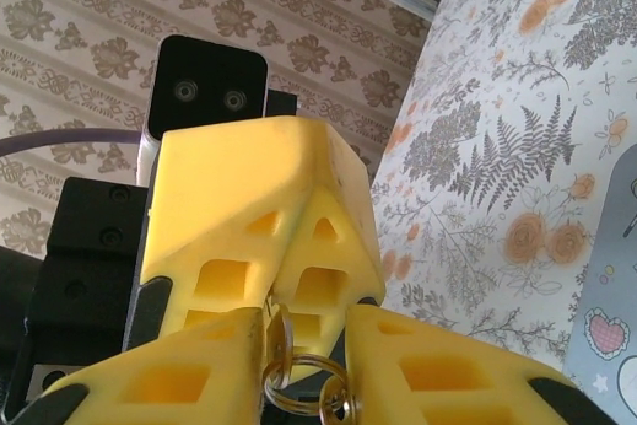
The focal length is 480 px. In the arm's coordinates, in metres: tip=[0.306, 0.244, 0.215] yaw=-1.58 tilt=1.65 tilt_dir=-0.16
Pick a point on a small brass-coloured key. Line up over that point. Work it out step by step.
Small brass-coloured key: at (276, 335)
Spot straight below the gripper: (305, 327)
Gap right in the picture ≈ -0.004 m
Gap up in the picture ≈ 0.000 m
Picture right, in the arm's axes = (cos(yaw), sin(yaw)) = (cos(-1.58), sin(-1.58)) = (-0.009, -1.000)
Picture up, in the arm's axes = (-sin(yaw), cos(yaw)) = (1.000, -0.009)
Move = gap right × picture right + gap up × picture up = -0.004 × (-0.009, -1.000) + 0.000 × (1.000, -0.009) = (0.000, 0.004) m
New position = tip + move = (0.306, 0.244) + (0.000, 0.004) = (0.306, 0.248) m
Length of the move = √(0.000² + 0.004²) = 0.004 m
Lined up before the move (within 0.02 m)? 0.004 < 0.02, so yes
